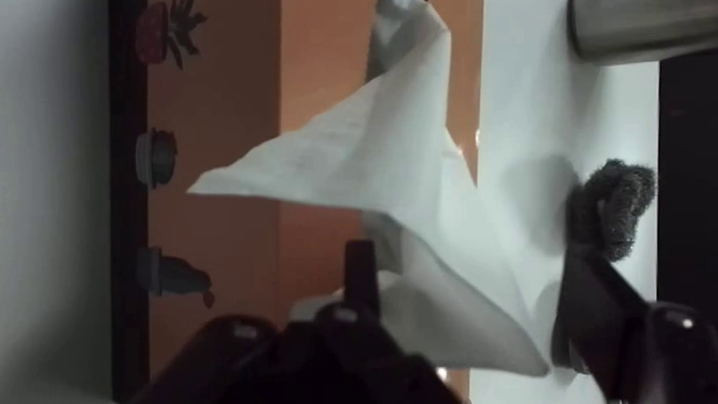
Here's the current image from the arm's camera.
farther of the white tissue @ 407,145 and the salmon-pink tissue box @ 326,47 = the salmon-pink tissue box
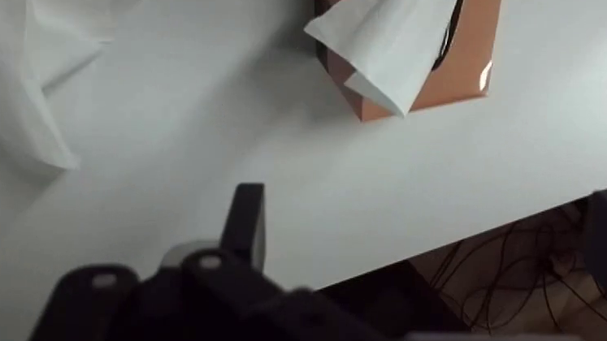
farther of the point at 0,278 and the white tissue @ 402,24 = the point at 0,278
